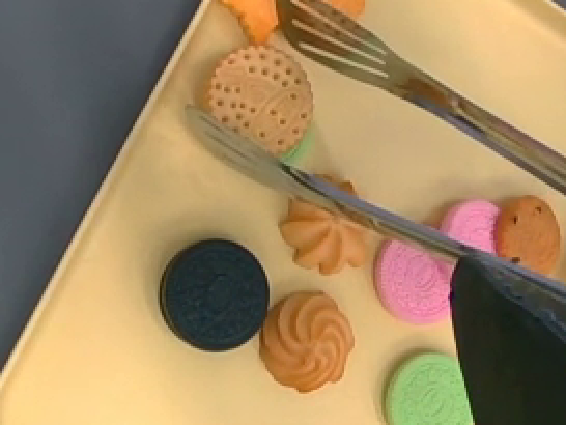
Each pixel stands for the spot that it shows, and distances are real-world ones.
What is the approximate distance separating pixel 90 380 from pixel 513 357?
0.762 ft

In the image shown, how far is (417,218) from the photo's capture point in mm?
378

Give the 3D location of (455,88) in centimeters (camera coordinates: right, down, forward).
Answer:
(8.0, -5.9, 38.8)

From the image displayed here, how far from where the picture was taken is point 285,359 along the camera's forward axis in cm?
34.0

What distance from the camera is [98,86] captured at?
1.075 ft

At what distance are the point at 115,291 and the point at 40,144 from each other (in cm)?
6.7

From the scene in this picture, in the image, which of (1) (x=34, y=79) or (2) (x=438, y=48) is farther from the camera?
(2) (x=438, y=48)

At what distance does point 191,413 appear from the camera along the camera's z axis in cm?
33.6

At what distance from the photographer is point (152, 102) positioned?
0.324 metres

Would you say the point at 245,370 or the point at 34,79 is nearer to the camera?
the point at 34,79

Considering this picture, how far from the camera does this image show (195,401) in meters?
0.337

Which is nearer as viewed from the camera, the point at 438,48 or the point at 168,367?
the point at 168,367

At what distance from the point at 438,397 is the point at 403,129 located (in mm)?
121

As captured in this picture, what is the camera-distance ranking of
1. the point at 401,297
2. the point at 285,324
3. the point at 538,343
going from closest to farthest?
the point at 538,343 < the point at 285,324 < the point at 401,297

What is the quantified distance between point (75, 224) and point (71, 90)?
2.17 inches

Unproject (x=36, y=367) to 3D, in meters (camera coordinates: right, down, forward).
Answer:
(-0.097, 0.061, 0.313)

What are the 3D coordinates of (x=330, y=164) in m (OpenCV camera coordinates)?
(0.020, -0.021, 0.363)

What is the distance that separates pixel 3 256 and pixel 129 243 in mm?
51

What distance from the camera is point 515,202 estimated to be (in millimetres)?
388

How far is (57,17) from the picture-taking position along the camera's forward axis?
1.058 feet

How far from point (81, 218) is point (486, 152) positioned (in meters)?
0.193

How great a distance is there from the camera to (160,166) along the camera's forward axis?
33.5cm

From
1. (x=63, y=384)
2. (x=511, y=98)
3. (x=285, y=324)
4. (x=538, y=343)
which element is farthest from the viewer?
(x=511, y=98)
